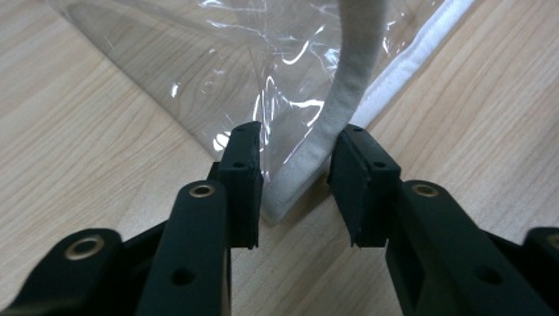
camera-to-point (96, 57) distance (cm) = 18.2
distance from camera to point (382, 294) (cm) = 11.1
camera range to point (4, 191) (cm) = 14.7
estimated depth of point (272, 162) (cm) = 12.7
depth at point (128, 177) (cm) = 14.3
spatial distance point (382, 294) to point (128, 177) (cm) = 12.8
direct distance point (4, 191)–point (96, 57) (cm) = 9.3
depth of point (197, 157) (cm) = 14.3
